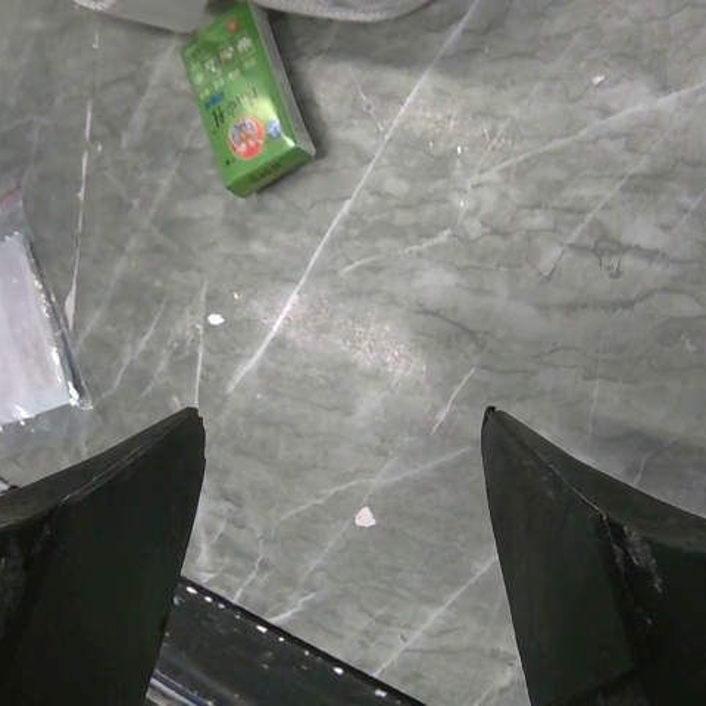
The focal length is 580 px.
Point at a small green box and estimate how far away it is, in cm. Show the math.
Position in the image: (236, 69)
Endpoints: (202, 114), (287, 83)
Apparent size = √((287 - 202)² + (114 - 83)²) = 90 px
True size ≈ 3.5 cm
Depth = focal length × true size / apparent size = 580 × 3.5 / 90 = 22.6 cm
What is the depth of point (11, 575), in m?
0.068
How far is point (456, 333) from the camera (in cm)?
21.2
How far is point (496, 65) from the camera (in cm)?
19.1
